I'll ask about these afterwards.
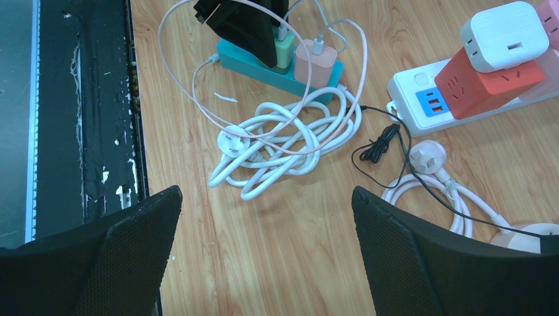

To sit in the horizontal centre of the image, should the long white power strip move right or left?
left
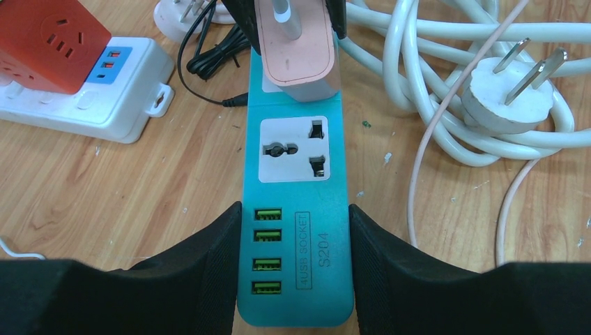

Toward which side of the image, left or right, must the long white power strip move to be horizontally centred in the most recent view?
right
